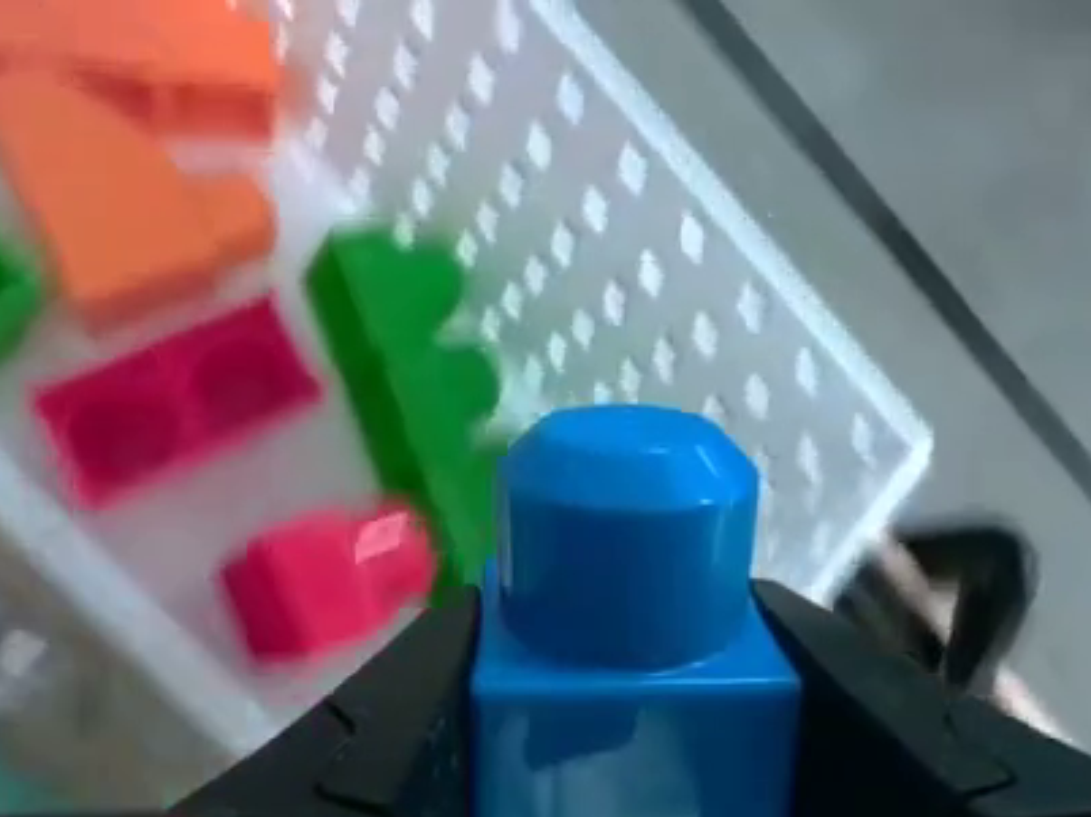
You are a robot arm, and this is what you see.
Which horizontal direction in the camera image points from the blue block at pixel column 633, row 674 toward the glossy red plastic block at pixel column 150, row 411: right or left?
left
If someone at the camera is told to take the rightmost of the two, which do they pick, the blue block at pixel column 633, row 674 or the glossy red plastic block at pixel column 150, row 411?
the blue block
